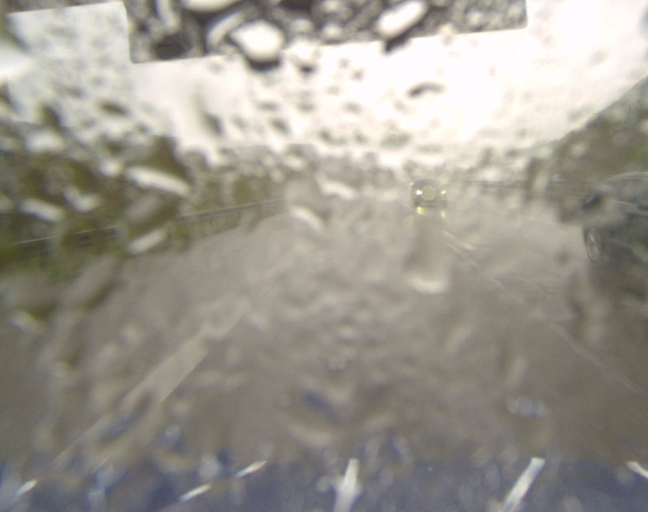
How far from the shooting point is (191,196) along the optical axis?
104ft

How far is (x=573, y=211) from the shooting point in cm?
971

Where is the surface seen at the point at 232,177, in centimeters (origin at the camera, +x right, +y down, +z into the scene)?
(-746, -678, 4551)

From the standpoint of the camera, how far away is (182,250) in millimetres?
14338

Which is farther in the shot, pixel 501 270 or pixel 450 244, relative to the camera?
pixel 450 244

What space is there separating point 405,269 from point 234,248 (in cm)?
581

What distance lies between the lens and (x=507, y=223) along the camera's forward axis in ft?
48.2

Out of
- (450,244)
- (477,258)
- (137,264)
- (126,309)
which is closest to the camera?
(126,309)

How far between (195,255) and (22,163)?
12.6m

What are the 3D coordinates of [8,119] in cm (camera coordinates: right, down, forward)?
(-854, -378, 1498)

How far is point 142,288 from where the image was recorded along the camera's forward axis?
9.40m

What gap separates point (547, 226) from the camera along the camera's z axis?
443 inches

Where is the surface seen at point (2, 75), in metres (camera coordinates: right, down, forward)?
(-8.72, -4.99, 14.84)

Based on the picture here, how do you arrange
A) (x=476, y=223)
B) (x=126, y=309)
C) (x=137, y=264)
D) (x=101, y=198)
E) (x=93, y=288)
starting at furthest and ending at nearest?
(x=101, y=198) > (x=476, y=223) > (x=137, y=264) > (x=93, y=288) > (x=126, y=309)

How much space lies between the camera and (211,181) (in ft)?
126

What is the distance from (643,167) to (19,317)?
77.2m

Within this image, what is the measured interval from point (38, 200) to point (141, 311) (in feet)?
43.9

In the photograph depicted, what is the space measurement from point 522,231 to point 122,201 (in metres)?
17.2

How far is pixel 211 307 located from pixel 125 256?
775cm

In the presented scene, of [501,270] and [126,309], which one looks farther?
[501,270]

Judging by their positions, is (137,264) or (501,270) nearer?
(501,270)

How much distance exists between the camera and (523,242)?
1301 cm

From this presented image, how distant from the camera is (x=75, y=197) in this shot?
21061 millimetres
